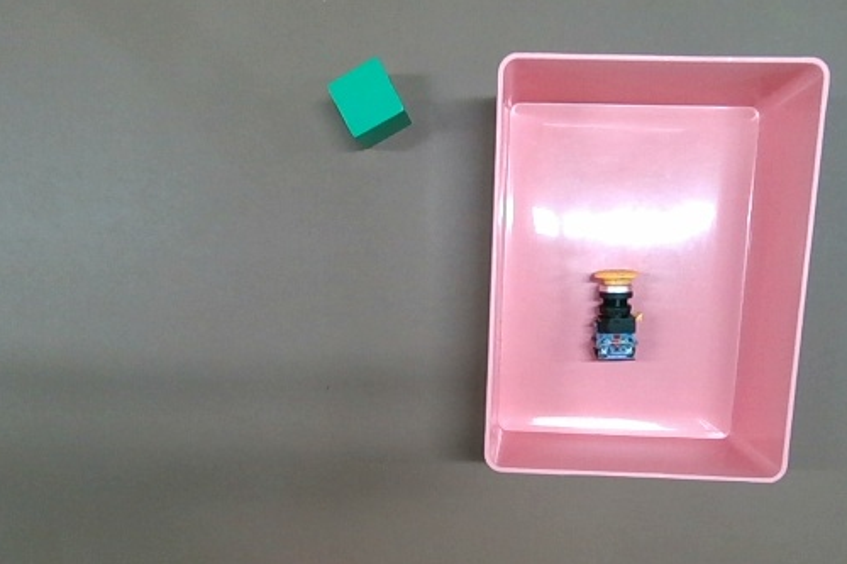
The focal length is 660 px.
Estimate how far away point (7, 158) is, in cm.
61.4
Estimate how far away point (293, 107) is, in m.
0.590
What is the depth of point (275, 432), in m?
0.644
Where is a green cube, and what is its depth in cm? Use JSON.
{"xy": [366, 97], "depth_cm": 53.6}
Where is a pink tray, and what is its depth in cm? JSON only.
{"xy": [668, 168], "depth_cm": 58.0}
